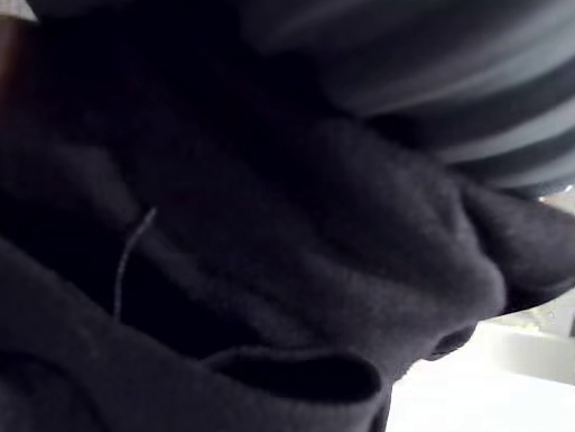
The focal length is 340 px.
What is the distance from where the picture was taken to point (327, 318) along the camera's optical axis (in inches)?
2.56

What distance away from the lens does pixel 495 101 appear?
0.209ft

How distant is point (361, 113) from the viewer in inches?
2.74

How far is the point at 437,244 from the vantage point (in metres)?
0.066

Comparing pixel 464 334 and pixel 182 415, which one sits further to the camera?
pixel 464 334

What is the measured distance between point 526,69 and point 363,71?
2.6cm

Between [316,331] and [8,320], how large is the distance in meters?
0.058

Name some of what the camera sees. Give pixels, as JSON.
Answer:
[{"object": "black cloth", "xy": [192, 304]}]

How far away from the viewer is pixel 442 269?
0.217ft

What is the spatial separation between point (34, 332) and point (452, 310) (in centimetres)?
8.1

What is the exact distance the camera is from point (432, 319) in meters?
0.067

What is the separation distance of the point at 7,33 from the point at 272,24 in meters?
0.073

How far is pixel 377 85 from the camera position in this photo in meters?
0.064

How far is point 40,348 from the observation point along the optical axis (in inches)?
2.35

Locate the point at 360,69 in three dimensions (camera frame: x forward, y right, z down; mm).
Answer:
(63, 13, -26)

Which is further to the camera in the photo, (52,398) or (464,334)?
(464,334)

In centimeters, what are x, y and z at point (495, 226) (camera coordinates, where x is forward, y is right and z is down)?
(7.2, 4.3, 0.2)
